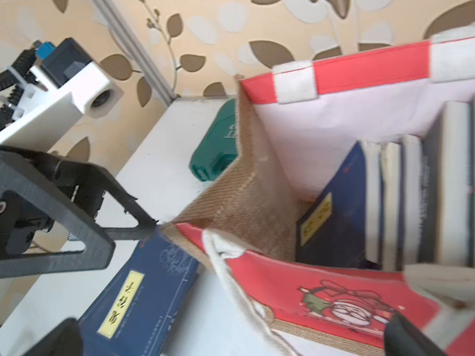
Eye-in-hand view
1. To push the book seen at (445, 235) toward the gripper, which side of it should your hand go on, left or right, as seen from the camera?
right
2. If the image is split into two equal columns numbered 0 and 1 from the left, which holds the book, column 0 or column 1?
column 1
